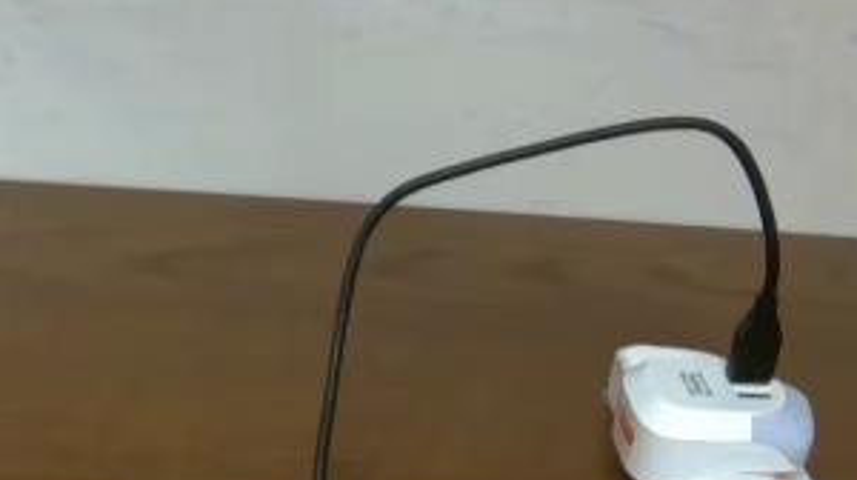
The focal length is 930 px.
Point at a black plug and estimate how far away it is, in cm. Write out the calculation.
Location: (755, 352)
Opposite edges: (746, 385), (768, 296)
Size in the image = √((768 − 746)² + (385 − 296)²) = 92 px
True size ≈ 3.4 cm
Depth = focal length × true size / size in the image = 930 × 3.4 / 92 = 34.4 cm
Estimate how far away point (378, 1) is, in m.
0.550
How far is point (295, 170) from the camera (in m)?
0.601
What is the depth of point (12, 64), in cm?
56.6
